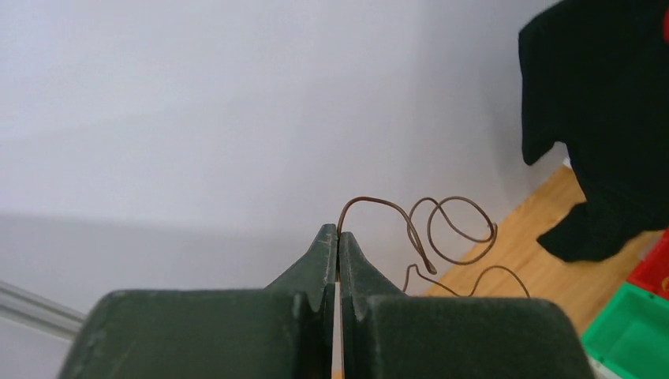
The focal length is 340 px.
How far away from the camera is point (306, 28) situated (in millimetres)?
504

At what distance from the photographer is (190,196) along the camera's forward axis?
55.4 centimetres

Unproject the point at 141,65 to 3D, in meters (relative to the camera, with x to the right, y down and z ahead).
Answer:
(-0.271, -0.174, 0.459)

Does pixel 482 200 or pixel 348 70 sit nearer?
pixel 348 70

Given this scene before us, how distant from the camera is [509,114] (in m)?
0.676

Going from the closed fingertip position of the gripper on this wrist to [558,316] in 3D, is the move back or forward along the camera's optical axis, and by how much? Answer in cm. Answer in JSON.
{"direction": "back", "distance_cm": 11.6}

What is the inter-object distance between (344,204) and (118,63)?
1.347 feet

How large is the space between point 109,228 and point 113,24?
301mm

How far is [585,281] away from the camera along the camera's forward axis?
59.9 cm

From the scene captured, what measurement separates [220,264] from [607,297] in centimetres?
67.0

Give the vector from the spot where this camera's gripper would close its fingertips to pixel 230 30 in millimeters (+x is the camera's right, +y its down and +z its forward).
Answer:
(-153, -247, 326)

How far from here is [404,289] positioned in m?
0.783

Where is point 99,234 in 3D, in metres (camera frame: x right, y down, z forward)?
(-0.382, 0.065, 0.535)

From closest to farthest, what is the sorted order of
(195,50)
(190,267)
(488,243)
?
(195,50) → (190,267) → (488,243)

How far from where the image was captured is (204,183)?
55.3 cm

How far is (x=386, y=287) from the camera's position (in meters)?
0.087

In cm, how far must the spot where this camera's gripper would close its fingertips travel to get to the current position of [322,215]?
49.5

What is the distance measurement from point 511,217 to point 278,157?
1.793ft

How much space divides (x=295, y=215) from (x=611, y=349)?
0.546 m

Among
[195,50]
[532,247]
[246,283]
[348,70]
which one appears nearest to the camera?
[195,50]

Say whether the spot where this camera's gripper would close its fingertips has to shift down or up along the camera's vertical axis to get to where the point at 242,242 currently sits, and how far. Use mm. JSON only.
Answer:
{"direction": "down", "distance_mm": 70}

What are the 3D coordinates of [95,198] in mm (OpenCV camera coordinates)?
(-372, 8, 511)

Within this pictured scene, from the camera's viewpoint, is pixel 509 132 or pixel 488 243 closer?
pixel 509 132

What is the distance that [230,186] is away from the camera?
567 mm

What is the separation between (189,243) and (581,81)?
0.671 meters

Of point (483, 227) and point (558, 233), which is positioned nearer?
point (558, 233)

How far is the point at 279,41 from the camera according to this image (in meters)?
0.501
